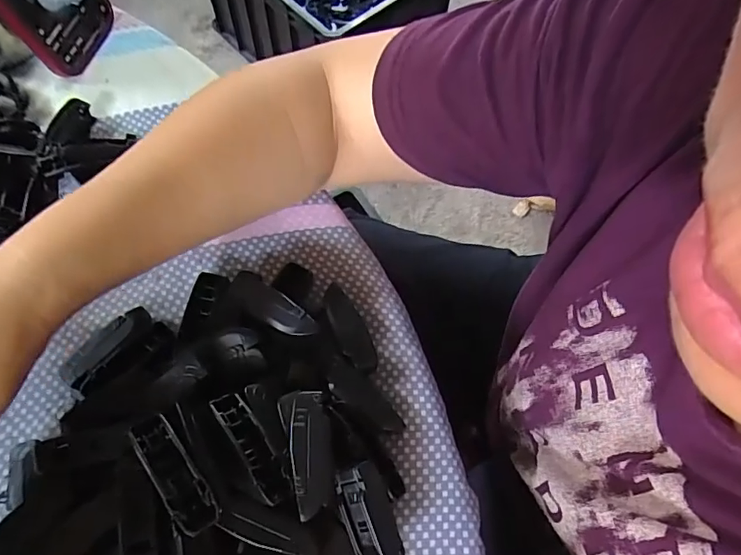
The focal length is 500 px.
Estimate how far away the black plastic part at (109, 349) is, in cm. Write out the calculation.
Endpoints: (68, 386), (145, 309)
Physical span ≈ 6.1 cm
Apparent span = √((145 - 68)² + (386 - 309)²) = 109 px
Depth = focal length × physical span / apparent span = 500 × 6.1 / 109 = 28.0 cm
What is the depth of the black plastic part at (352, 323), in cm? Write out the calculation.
Endpoints: (329, 285), (369, 373)
Physical span ≈ 5.5 cm
Apparent span = √((369 - 329)² + (373 - 285)²) = 97 px
Depth = focal length × physical span / apparent span = 500 × 5.5 / 97 = 28.4 cm
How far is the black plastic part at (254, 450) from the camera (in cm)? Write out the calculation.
Endpoints: (222, 395), (284, 502)
Physical span ≈ 5.7 cm
Apparent span = √((284 - 222)² + (502 - 395)²) = 124 px
Depth = focal length × physical span / apparent span = 500 × 5.7 / 124 = 23.0 cm
